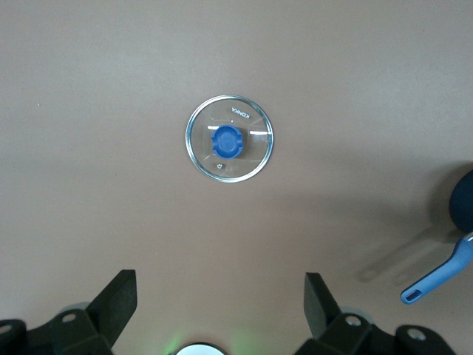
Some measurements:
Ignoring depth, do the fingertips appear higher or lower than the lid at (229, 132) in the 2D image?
Lower.

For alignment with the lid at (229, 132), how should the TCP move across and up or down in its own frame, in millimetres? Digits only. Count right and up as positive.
(-7, 117)

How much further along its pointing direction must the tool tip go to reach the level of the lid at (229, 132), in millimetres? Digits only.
359

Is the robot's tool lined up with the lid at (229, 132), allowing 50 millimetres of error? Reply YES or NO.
NO.

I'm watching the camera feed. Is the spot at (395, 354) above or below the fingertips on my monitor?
Below.

